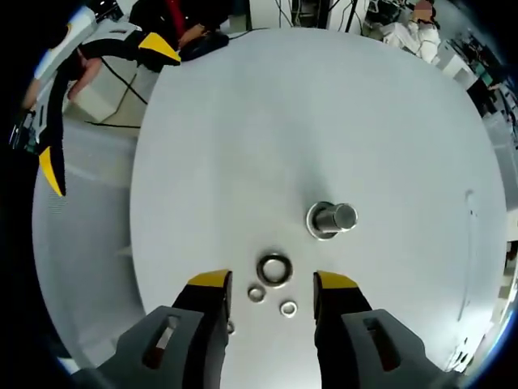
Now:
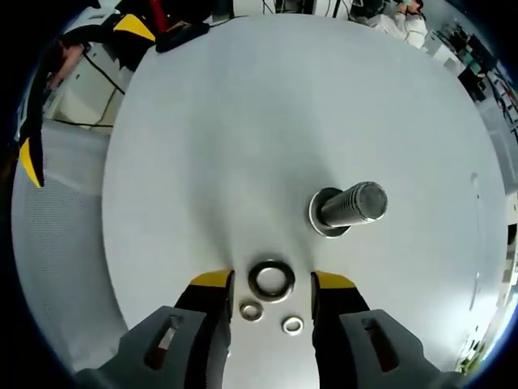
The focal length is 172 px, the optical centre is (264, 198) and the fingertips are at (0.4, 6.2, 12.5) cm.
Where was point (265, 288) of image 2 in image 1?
[269, 275]
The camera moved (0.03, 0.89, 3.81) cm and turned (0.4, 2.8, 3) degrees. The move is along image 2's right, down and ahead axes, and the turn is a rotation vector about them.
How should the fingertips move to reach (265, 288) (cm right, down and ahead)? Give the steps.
In image 1: (269, 275)
Lens distortion: too large to triangulate
Depth by eye ≈ 12.0 cm
Right of the camera ≈ 0.0 cm
Down from the camera ≈ 6.9 cm
From the fingertips = (right, down, depth) − fingertips = (0.0, 6.9, 12.0) − (0.4, 6.2, 12.5) = (-0.4, 0.7, -0.5) cm
If I closed now, would that point be between the fingertips? yes
